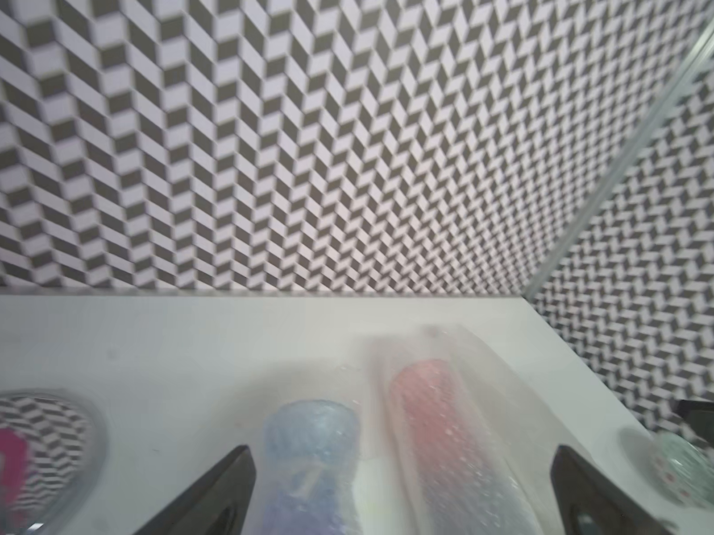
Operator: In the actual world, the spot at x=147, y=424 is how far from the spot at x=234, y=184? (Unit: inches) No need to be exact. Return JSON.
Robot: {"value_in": 12}
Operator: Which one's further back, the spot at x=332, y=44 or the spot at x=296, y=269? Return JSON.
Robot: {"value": "spot at x=296, y=269"}
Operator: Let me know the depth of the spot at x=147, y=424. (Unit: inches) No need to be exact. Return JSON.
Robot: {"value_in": 13}
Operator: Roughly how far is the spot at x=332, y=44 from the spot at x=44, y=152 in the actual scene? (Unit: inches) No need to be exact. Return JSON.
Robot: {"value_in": 14}
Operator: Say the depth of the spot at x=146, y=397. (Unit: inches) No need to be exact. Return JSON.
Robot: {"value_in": 14}
